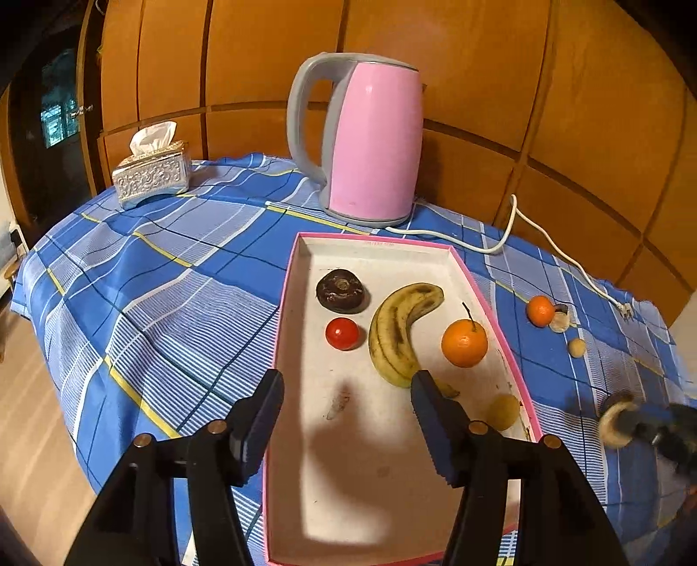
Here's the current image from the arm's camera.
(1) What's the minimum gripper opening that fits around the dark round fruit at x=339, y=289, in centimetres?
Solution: 4.6 centimetres
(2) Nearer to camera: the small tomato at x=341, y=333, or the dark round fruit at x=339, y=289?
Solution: The small tomato
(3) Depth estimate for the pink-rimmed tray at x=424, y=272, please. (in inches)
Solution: 12.0 inches
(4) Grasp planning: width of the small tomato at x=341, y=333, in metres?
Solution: 0.028 metres
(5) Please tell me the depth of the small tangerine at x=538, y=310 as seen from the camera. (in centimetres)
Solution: 26.0 centimetres
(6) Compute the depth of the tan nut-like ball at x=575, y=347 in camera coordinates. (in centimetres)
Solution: 23.9 centimetres
